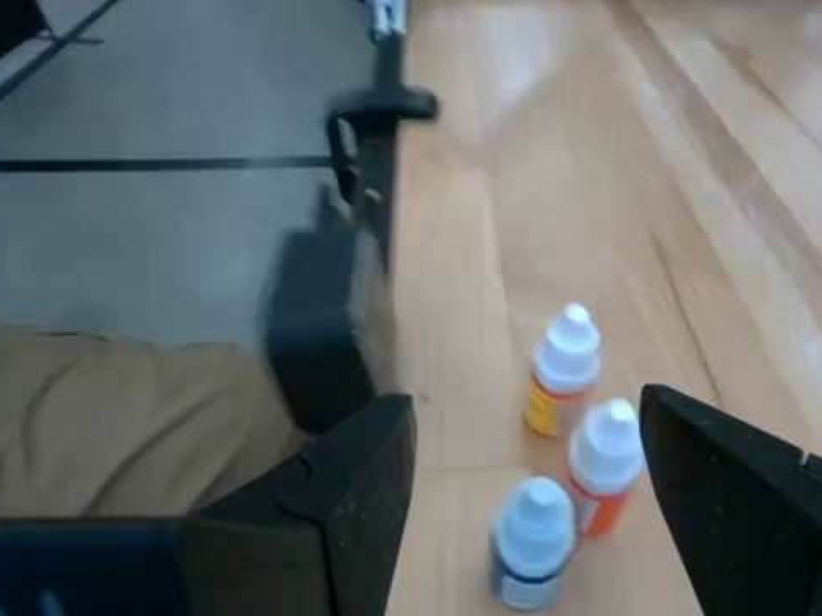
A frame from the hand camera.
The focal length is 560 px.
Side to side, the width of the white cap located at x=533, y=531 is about 0.017 meters.
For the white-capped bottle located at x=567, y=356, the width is 0.018 meters.
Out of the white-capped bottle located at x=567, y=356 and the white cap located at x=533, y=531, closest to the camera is the white cap.
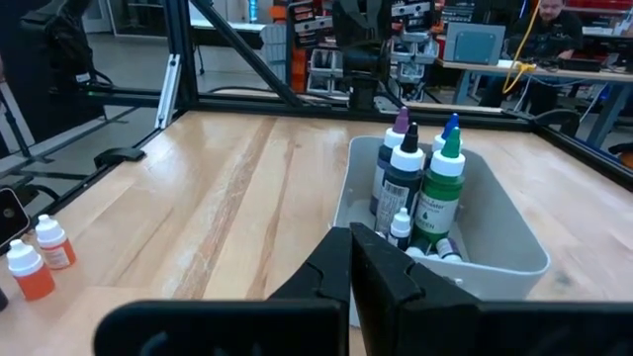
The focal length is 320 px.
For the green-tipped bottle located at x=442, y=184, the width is 0.032 meters.
